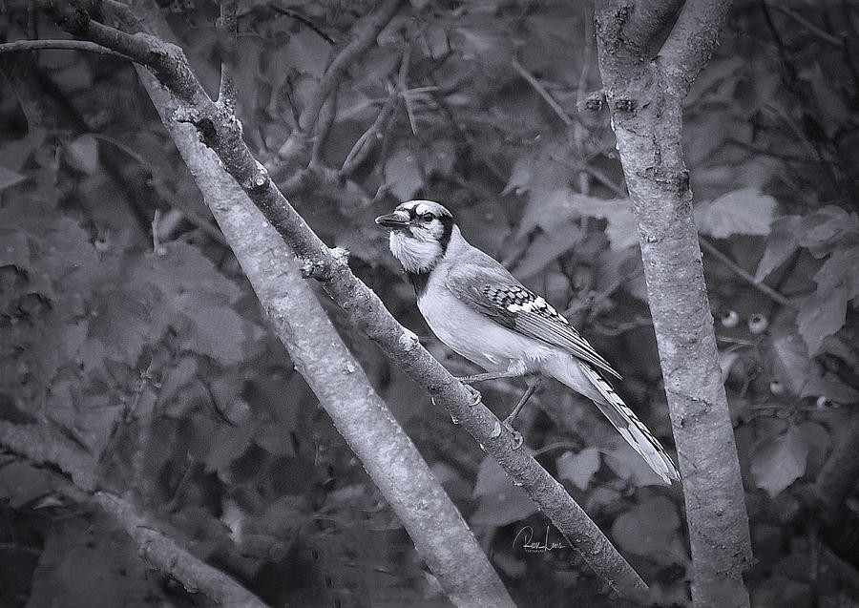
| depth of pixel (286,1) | 0.73 metres |
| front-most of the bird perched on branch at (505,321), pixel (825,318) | pixel (825,318) |
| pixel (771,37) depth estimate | 0.77 metres |
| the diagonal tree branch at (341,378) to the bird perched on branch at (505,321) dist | 0.14 metres |
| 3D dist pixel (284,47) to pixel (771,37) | 0.32 metres |
